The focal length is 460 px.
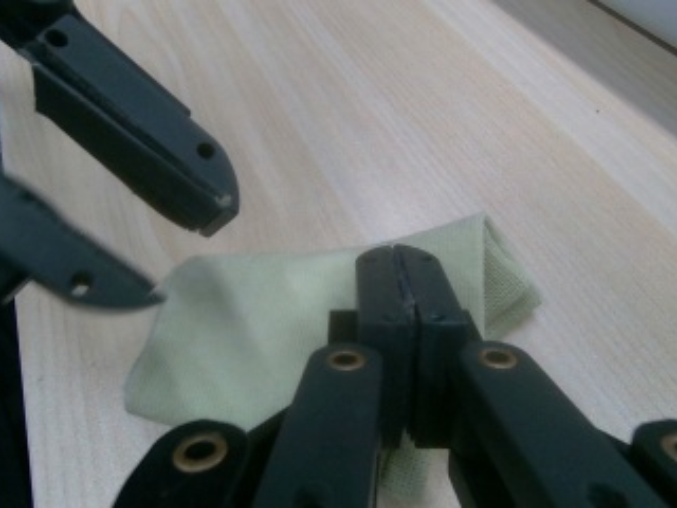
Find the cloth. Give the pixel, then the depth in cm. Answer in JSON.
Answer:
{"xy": [263, 318], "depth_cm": 11.5}

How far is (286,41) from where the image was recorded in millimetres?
203

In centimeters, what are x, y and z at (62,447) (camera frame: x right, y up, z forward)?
(-7.6, -5.3, 12.7)

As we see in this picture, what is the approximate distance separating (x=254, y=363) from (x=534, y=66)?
0.502 ft

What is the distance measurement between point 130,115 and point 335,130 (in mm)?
101

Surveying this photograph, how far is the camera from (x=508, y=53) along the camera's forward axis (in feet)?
0.595

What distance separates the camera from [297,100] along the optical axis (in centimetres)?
18.4

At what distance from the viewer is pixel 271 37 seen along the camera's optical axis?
0.676 ft

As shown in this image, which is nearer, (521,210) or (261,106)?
(521,210)

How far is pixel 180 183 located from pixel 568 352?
106mm

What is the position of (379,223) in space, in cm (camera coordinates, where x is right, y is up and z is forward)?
(1.4, 1.0, 15.0)

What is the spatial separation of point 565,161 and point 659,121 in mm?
38

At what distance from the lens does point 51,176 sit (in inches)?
7.07

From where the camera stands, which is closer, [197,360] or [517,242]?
[197,360]

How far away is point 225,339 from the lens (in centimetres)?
11.6

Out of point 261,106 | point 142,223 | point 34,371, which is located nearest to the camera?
point 34,371

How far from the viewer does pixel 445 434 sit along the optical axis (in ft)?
0.240

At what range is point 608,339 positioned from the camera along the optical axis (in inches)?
4.81
